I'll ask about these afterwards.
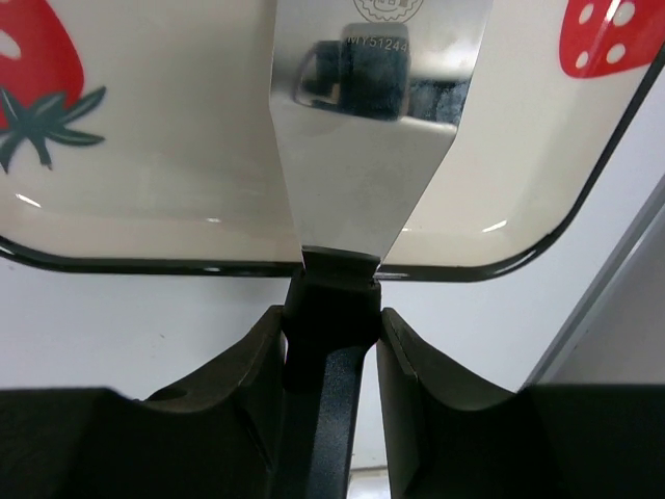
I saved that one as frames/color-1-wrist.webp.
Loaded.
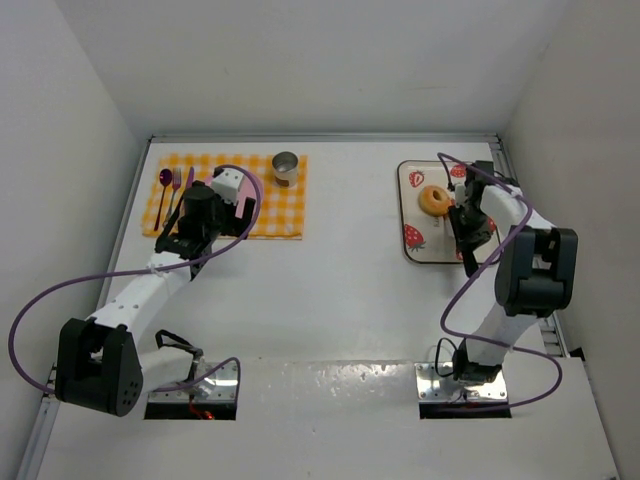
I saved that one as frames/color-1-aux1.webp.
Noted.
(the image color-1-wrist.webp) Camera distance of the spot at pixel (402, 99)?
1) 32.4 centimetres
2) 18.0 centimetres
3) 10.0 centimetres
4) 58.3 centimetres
3)

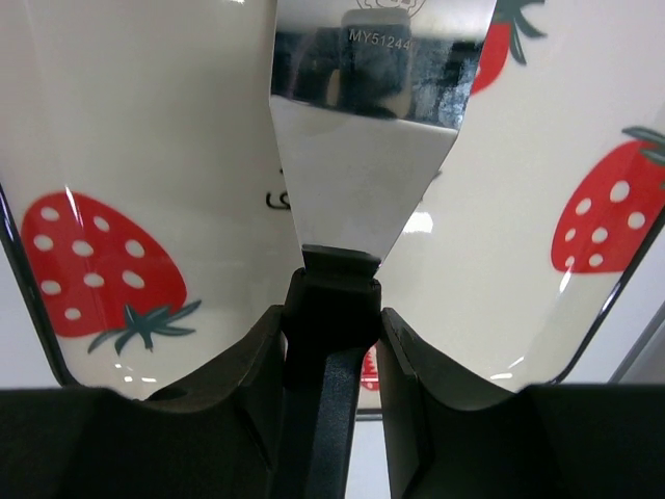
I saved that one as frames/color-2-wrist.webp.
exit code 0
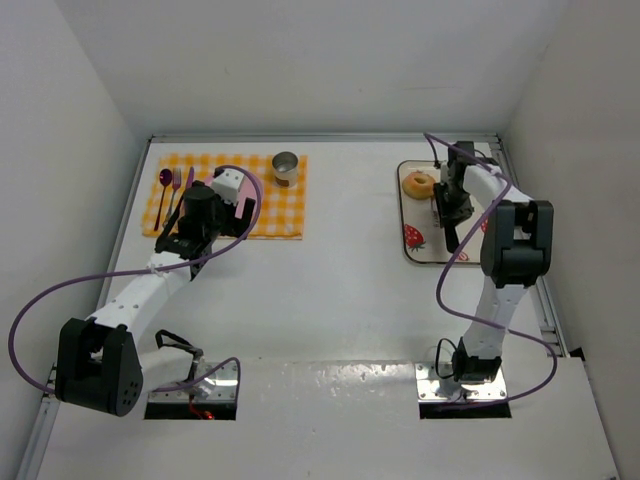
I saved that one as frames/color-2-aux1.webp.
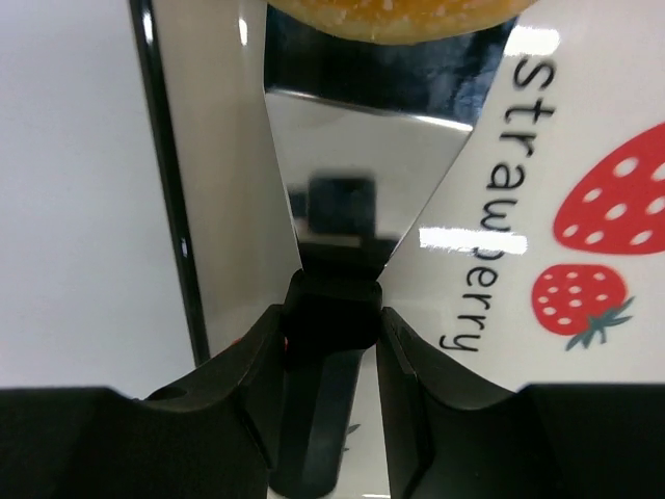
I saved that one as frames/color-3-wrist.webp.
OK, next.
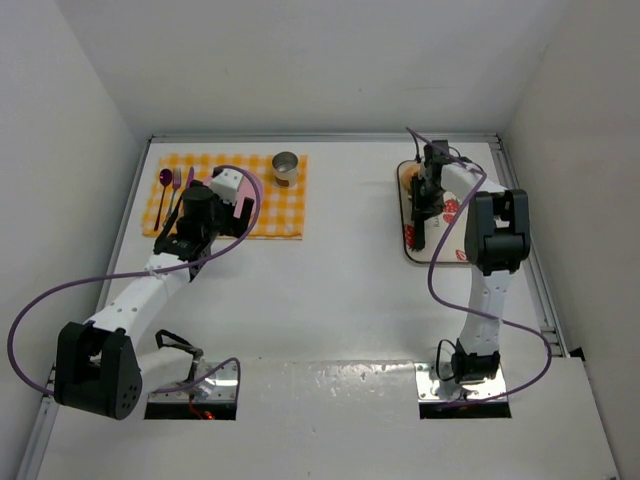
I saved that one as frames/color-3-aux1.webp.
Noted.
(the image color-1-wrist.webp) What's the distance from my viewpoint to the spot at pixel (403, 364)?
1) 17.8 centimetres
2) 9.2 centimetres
2)

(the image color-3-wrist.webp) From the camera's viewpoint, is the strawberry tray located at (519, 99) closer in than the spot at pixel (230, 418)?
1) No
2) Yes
1)

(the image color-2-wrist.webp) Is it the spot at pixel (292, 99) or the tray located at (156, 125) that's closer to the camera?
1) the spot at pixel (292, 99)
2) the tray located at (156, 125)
1)

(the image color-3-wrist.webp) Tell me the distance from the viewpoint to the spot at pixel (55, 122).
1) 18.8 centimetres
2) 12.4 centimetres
2)

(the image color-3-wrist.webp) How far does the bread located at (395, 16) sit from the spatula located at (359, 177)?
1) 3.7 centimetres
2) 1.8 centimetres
1)

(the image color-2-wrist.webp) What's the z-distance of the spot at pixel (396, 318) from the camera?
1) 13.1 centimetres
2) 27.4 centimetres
1)

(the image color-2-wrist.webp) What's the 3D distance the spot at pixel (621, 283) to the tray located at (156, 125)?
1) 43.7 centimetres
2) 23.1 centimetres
2)

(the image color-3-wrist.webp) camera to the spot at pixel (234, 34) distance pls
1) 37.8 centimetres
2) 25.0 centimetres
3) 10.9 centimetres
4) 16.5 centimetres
3)

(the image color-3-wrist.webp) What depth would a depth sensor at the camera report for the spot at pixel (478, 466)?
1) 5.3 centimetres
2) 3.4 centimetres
1)

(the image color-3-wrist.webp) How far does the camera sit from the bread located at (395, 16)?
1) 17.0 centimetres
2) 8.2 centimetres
2)

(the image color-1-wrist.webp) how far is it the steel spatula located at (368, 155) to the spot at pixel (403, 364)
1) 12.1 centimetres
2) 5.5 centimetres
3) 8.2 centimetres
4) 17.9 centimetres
2)

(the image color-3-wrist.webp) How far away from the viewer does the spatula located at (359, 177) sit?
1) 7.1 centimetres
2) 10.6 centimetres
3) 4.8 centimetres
2)

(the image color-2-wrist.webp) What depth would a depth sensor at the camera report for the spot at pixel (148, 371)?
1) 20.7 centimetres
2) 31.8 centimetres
1)

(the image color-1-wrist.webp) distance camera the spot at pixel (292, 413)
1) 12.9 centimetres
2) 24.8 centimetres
1)

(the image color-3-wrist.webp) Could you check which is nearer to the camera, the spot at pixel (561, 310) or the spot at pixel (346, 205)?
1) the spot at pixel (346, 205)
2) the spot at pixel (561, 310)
1)

